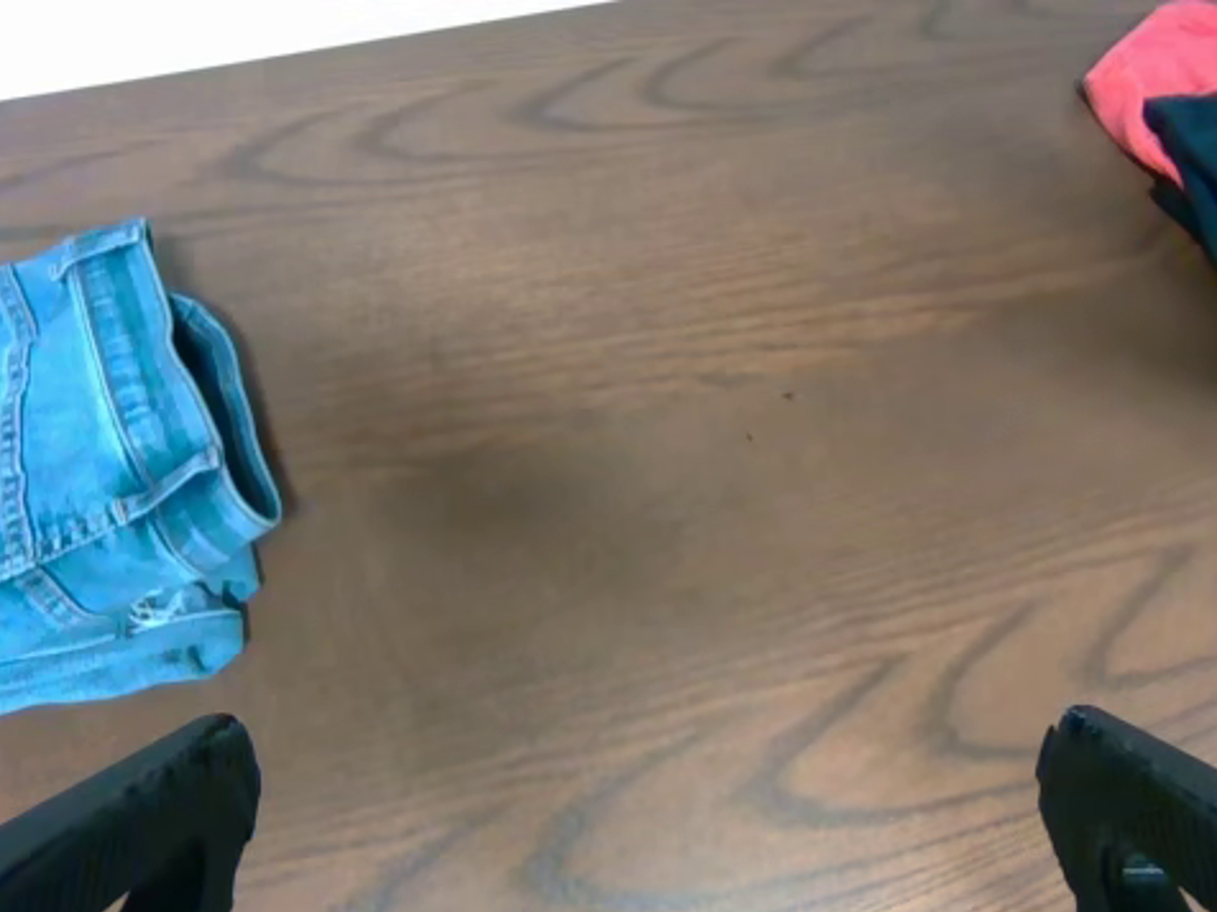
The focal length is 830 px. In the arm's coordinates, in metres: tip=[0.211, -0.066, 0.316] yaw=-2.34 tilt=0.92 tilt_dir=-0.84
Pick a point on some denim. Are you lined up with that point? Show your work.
Denim: at (57, 499)
Spot straight below the gripper: (579, 843)
Error right in the picture ~ -0.242 m
Error up in the picture ~ 0.135 m
Picture right, in the arm's axes = (cos(yaw), sin(yaw)) = (cos(-2.34), sin(-2.34)) = (-0.696, -0.718)
Picture up, in the arm's axes = (-sin(yaw), cos(yaw)) = (0.718, -0.696)
Move = error right * picture right + error up * picture up = -0.242 * (-0.696, -0.718) + 0.135 * (0.718, -0.696) = (0.265, 0.080) m
Target = tip + move = (0.211, -0.066) + (0.265, 0.080) = (0.476, 0.014) m
Distance to move = sqrt(0.265**2 + 0.080**2) = 0.277 m
Lined up (within 0.02 m)? 0.277 >= 0.02, so no
